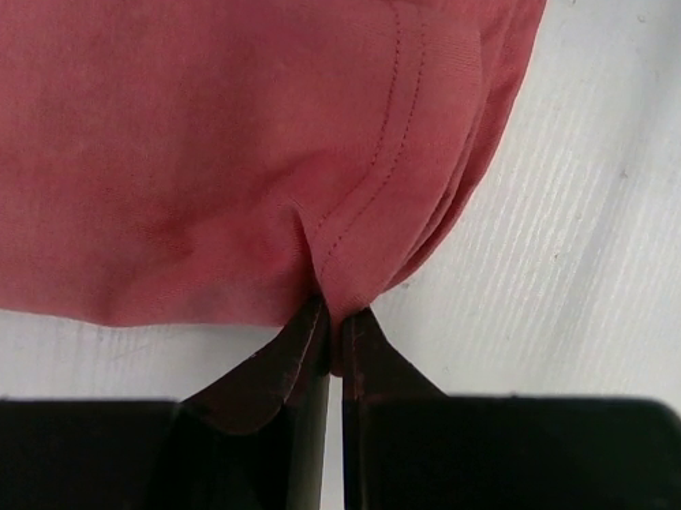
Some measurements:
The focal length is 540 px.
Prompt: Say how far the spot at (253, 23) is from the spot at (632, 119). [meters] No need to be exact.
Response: 0.12

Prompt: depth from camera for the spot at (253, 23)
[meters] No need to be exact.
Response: 0.13

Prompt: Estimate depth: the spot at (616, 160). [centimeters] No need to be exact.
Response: 17

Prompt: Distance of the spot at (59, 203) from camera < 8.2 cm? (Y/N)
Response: N

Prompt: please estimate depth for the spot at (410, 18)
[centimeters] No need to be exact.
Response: 14

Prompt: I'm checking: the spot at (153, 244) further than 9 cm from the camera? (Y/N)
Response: Y

